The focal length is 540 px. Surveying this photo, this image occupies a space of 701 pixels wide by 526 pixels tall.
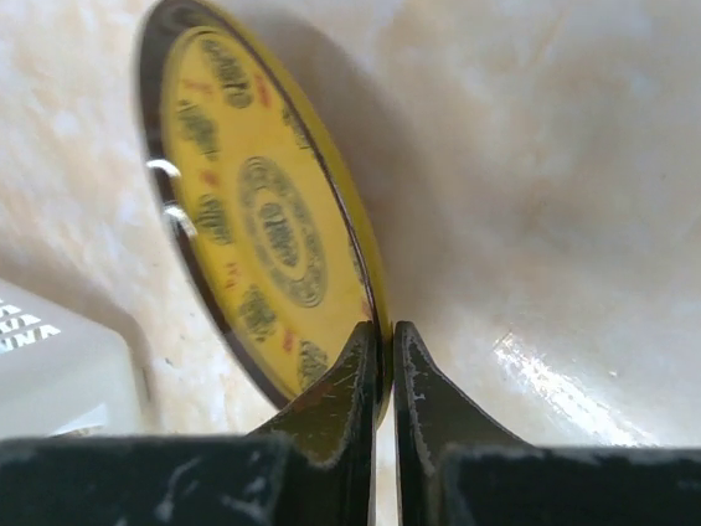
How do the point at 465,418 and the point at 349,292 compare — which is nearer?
the point at 465,418

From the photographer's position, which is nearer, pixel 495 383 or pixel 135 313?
pixel 495 383

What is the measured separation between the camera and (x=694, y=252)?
12.7 centimetres

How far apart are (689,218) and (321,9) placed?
125mm

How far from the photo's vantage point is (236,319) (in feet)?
0.785

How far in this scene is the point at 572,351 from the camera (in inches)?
6.11

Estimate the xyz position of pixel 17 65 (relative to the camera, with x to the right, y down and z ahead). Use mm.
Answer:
(-174, -104, 297)

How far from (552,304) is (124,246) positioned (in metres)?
0.223

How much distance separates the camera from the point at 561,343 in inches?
6.15

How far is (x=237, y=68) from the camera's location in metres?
0.174

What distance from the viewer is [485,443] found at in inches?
2.78

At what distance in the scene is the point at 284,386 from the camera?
0.719 feet

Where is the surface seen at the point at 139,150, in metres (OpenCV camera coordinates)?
(-0.096, -0.051, 0.255)

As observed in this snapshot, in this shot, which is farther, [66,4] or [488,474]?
[66,4]

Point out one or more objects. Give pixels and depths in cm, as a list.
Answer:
- yellow plate (262,230): 21.0 cm

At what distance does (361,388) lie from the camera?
0.317 feet

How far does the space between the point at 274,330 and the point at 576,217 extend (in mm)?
129

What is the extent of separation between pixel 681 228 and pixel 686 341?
0.031 m
